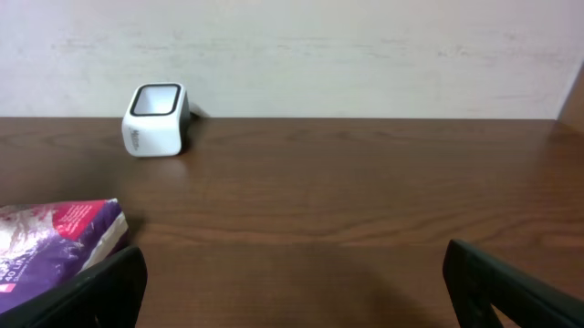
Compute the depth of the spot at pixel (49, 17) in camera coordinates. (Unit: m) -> approximately 0.518 m
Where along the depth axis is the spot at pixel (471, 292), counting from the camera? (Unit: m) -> approximately 0.082 m
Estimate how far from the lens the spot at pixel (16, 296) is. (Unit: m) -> approximately 0.206 m
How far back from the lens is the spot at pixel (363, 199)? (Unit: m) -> approximately 0.377 m
